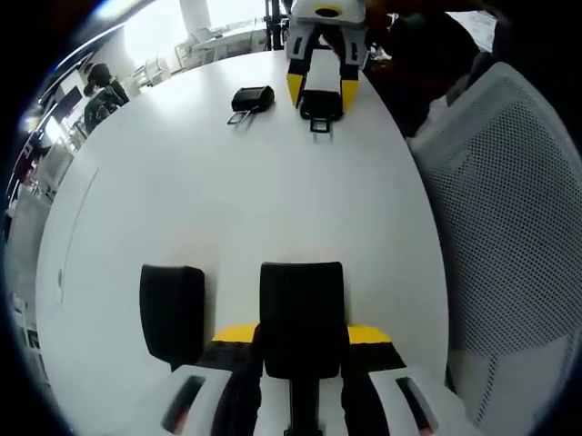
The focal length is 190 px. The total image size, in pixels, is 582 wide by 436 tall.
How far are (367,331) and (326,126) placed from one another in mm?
200

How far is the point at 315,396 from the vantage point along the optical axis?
91 mm

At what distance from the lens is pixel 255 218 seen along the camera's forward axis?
5.99 inches

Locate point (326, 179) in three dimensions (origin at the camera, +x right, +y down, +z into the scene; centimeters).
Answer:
(2.3, -4.7, 16.5)

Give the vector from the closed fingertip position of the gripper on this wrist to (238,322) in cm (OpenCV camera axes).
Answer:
(-4.7, 0.6, 0.6)

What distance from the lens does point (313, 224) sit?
14.9cm

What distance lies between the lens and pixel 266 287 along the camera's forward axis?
0.341 ft

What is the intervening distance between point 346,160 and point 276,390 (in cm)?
20.5

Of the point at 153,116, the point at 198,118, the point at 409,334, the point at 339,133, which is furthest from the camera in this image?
the point at 153,116

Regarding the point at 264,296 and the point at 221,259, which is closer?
the point at 264,296

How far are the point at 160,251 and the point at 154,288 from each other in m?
0.053

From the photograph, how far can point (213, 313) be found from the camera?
124 mm

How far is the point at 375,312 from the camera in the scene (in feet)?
0.402

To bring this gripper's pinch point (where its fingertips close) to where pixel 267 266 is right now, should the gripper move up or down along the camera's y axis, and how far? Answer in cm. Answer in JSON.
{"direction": "up", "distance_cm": 3.9}

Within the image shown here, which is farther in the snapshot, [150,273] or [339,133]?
[339,133]

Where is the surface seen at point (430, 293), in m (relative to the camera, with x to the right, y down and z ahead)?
(0.105, 0.050, 0.124)

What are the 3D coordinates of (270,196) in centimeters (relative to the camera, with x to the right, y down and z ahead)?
(-2.5, -3.0, 16.0)

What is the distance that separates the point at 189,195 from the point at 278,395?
189 millimetres

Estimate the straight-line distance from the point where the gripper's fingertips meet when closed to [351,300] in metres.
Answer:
0.036

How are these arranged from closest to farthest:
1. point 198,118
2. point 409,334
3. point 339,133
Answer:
point 409,334, point 339,133, point 198,118

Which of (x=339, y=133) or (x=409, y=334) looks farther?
(x=339, y=133)

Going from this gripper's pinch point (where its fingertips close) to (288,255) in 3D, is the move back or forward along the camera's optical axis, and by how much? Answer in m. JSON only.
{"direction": "forward", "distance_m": 0.025}

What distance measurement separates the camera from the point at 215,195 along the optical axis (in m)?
0.162

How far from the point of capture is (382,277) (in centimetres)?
13.2

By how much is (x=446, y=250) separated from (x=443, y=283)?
0.044 metres

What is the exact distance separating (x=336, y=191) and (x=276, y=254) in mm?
73

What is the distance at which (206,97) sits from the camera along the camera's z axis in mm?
246
